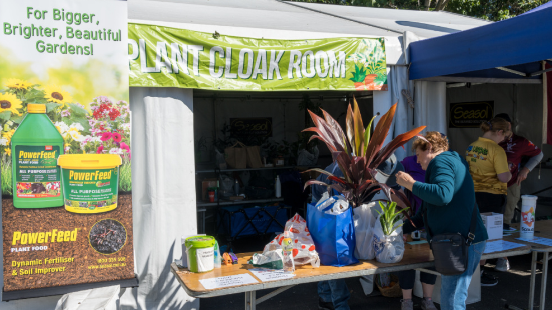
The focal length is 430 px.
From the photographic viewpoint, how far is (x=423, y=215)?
10.1 feet

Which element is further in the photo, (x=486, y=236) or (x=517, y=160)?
(x=517, y=160)

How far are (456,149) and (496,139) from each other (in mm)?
3175

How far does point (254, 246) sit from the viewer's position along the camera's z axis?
6.15 m

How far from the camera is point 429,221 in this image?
2909 millimetres

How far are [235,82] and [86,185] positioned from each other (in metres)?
1.50

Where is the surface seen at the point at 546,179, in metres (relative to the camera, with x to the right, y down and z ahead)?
(4.00, 0.36, 6.39)

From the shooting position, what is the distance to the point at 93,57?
334 centimetres

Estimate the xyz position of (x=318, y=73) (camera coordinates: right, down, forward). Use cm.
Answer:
(40, -78, 410)

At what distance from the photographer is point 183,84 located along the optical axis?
364 cm

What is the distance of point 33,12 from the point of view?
315 cm

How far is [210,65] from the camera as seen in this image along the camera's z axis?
12.2 ft

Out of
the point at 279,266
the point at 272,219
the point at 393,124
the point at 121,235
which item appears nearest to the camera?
the point at 279,266

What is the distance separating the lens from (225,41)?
3.76 meters

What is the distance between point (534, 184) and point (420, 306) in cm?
362

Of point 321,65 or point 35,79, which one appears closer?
point 35,79

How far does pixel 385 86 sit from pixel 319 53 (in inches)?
31.9

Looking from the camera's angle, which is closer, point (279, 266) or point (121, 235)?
point (279, 266)

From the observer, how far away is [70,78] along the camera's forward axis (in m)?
3.29

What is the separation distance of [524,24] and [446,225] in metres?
1.80

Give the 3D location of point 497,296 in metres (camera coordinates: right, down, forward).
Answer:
(2.19, 1.41, 4.27)

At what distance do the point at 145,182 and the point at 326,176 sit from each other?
1.54 metres

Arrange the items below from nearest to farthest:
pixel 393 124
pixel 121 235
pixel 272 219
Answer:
pixel 121 235 < pixel 393 124 < pixel 272 219
